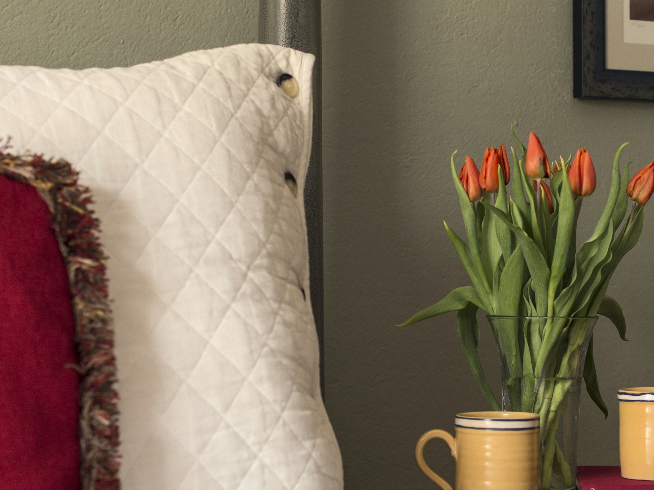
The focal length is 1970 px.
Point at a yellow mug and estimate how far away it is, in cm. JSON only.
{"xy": [490, 463], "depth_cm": 176.1}
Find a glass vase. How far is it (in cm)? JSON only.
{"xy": [546, 387], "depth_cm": 183.2}
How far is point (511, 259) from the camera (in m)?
1.827
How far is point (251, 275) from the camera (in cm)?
151.7
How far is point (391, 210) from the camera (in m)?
2.131
